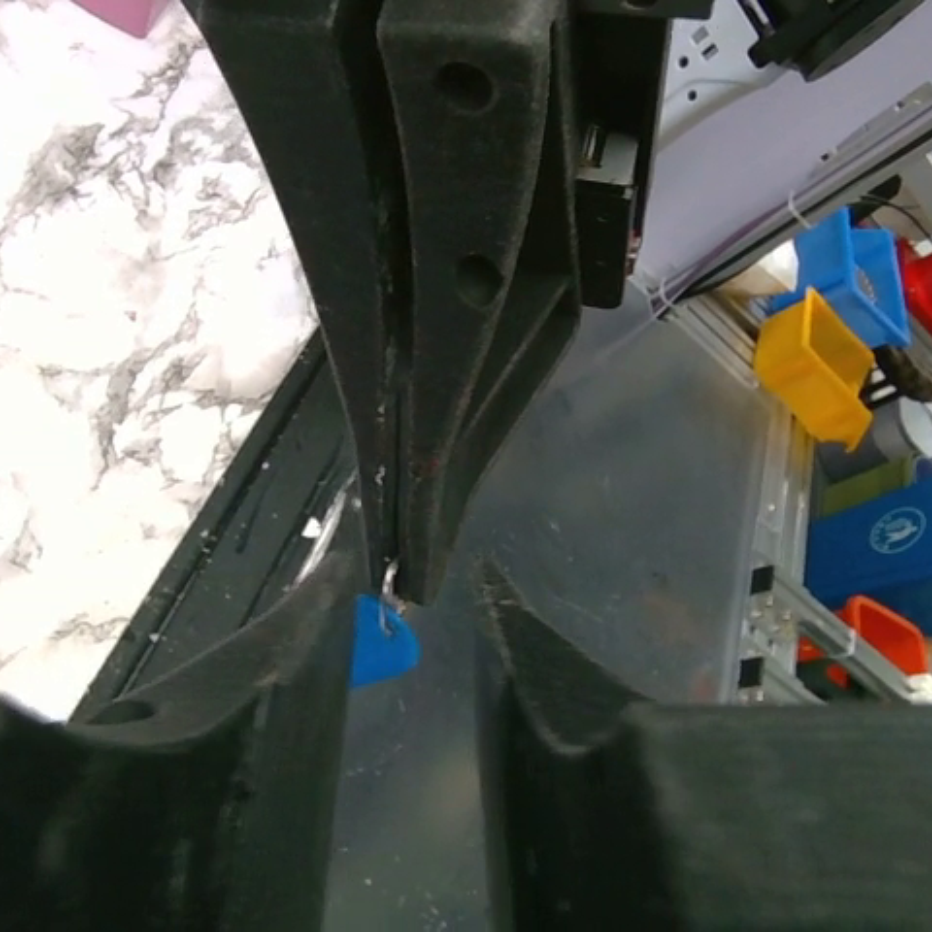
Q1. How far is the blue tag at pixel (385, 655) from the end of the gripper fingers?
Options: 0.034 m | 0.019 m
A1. 0.034 m

